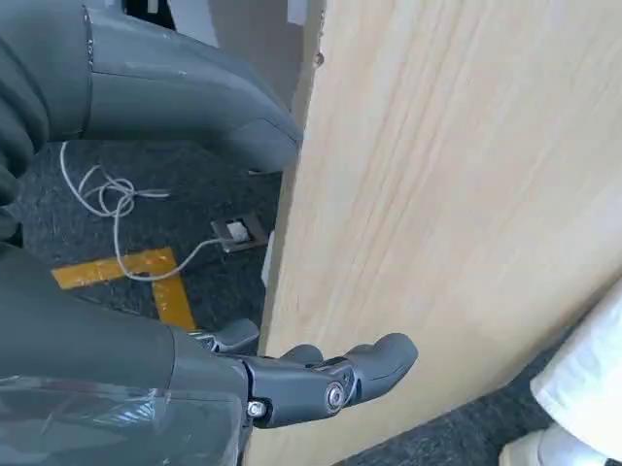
d(the point at (466, 83), the point at (92, 216)) (cm): 95.5
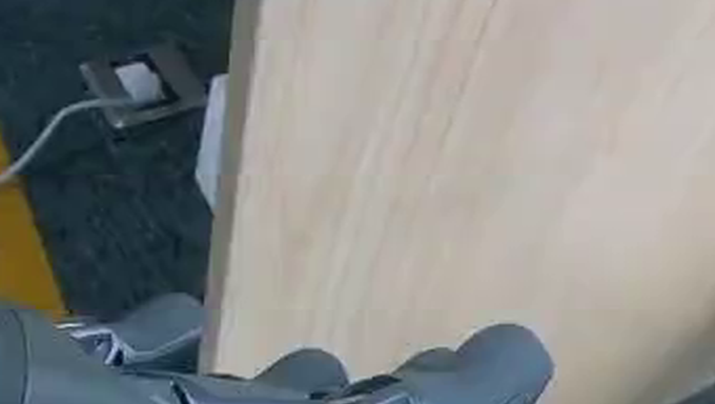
d(the point at (606, 291), the point at (621, 295)) (cm): 2.5
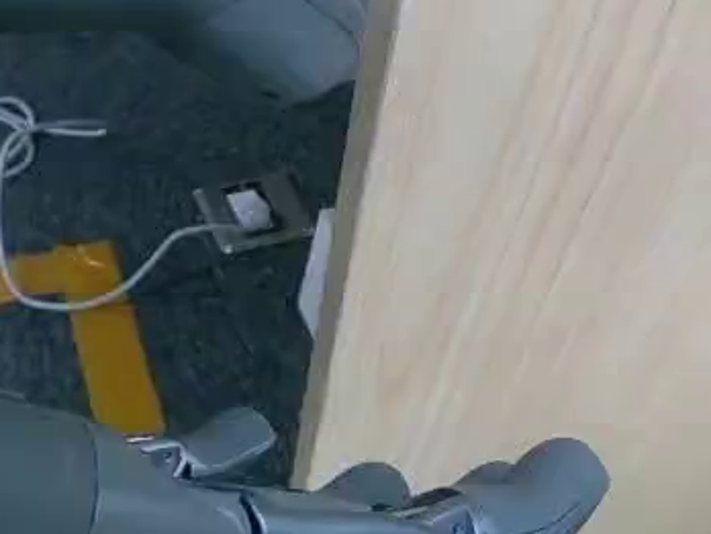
d(the point at (27, 131), the point at (144, 334)) (cm): 32.7
